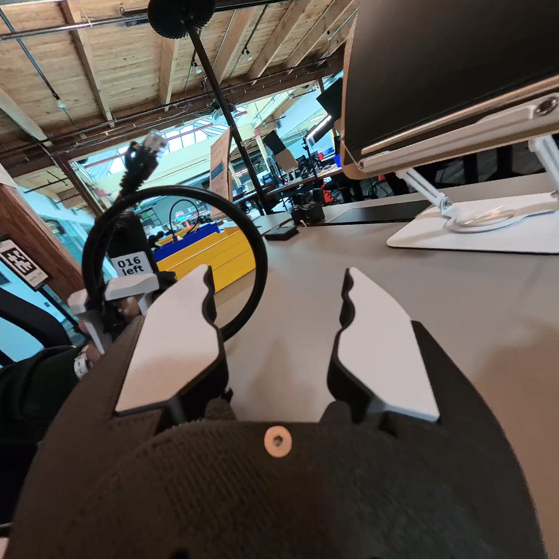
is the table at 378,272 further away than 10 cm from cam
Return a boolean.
True

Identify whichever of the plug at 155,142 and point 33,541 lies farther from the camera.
The plug at 155,142

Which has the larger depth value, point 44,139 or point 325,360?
Point 44,139

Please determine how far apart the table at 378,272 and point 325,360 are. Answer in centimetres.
17.1 cm

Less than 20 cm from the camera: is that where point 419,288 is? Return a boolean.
False

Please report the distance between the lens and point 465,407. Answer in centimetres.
6.2 cm

